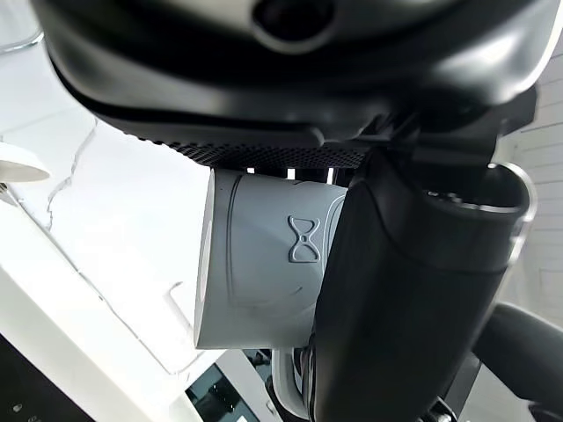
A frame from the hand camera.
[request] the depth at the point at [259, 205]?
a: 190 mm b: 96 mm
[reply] b
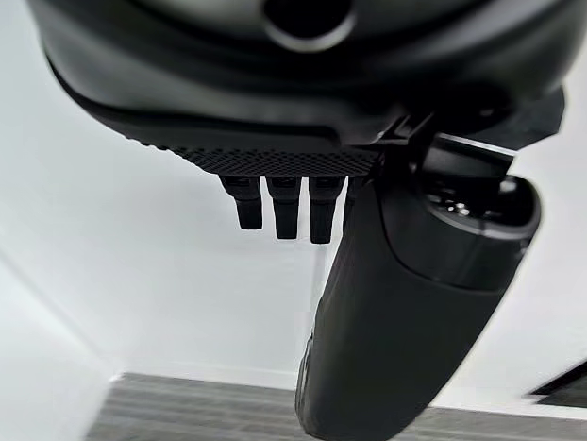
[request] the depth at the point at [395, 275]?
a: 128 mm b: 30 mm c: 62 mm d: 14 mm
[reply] c
